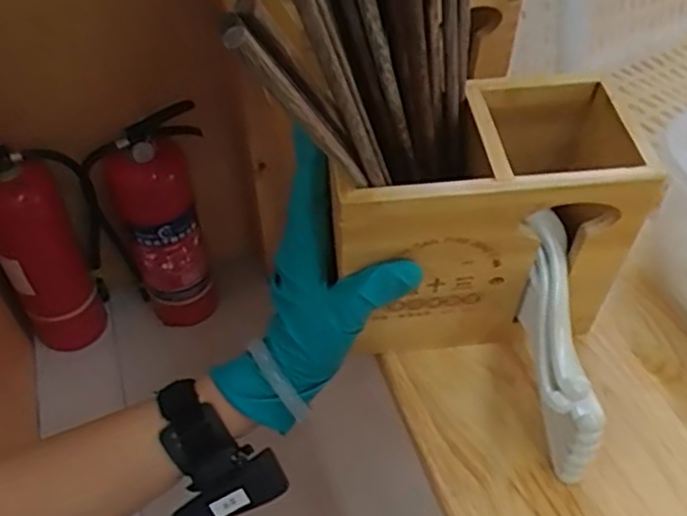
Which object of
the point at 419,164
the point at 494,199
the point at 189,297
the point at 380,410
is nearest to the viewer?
the point at 494,199

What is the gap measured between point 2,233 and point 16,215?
0.038 m

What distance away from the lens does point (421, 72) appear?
35.1cm

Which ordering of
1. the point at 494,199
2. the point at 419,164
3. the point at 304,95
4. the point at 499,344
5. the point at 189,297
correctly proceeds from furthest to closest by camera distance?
the point at 189,297 → the point at 499,344 → the point at 419,164 → the point at 494,199 → the point at 304,95

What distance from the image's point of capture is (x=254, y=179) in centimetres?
117.0

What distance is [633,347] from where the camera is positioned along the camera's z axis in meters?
0.457

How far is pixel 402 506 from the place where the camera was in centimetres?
101.6

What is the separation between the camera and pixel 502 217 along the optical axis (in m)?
0.359

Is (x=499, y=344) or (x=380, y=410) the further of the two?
(x=380, y=410)

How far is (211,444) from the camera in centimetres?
42.0

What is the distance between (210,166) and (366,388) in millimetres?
440

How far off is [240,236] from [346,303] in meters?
0.970

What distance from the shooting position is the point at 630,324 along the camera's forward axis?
18.48 inches

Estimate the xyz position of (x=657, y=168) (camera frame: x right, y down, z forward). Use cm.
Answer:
(16.1, -4.6, 35.6)

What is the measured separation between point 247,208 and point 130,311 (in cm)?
40.9

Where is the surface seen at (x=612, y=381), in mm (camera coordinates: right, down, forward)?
(170, 78, 440)

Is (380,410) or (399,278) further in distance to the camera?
(380,410)

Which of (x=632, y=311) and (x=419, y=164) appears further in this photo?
(x=632, y=311)

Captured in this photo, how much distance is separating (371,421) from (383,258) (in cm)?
69.2

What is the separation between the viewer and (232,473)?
435 mm

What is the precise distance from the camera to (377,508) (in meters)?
1.021

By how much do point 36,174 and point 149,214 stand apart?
18.0 cm

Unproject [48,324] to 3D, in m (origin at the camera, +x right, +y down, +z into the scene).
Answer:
(-0.510, 0.115, 1.200)
